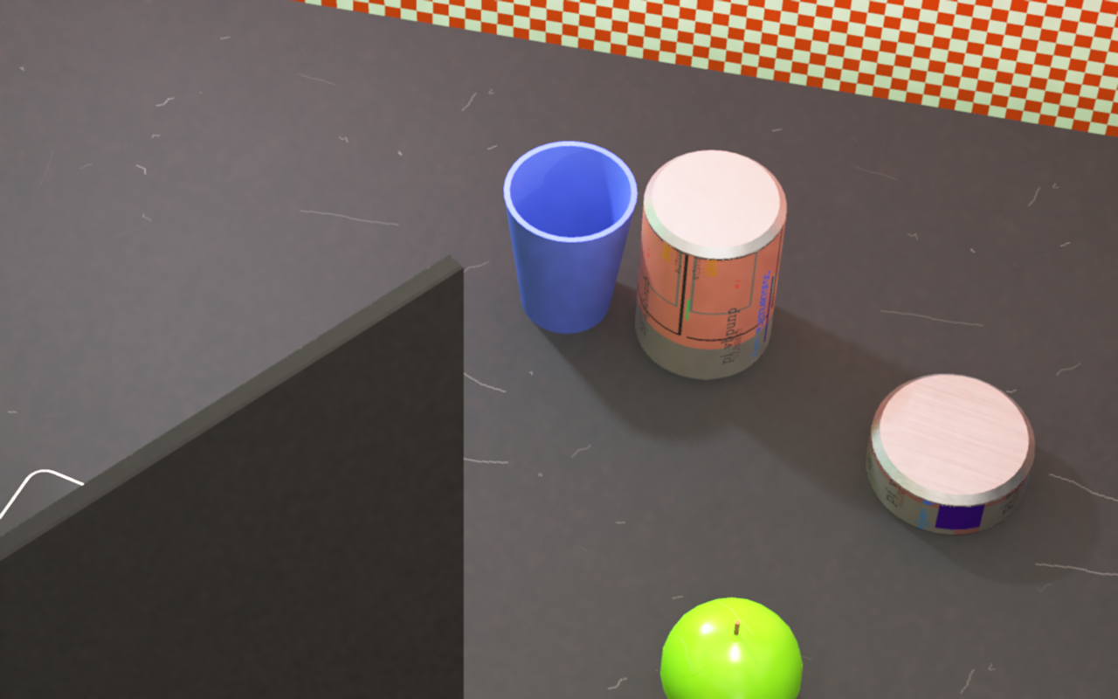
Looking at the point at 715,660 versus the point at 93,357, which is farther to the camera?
the point at 93,357

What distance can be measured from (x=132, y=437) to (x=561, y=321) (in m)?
0.238

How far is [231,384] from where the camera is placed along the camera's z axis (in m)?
1.592

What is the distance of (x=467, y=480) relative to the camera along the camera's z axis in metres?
1.557

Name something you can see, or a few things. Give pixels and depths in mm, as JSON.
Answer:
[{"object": "cup", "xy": [569, 208], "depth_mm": 1615}]

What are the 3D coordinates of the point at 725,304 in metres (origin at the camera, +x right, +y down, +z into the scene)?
(0.087, -0.023, 1.547)

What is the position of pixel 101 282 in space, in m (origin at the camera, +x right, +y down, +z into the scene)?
(-0.251, -0.037, 1.633)

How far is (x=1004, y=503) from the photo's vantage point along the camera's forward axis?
152.9 cm

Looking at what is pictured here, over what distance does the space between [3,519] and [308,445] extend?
51.7 centimetres

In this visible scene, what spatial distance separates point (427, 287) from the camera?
40.85 inches

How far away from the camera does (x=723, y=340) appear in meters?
1.571

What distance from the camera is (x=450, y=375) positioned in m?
1.086

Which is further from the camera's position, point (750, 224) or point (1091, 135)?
point (1091, 135)

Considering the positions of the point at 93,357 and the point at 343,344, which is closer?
the point at 343,344

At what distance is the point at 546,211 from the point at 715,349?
123 mm

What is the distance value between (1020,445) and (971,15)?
34.9 centimetres

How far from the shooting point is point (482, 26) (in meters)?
1.873

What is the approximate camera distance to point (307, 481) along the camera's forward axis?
1065 millimetres
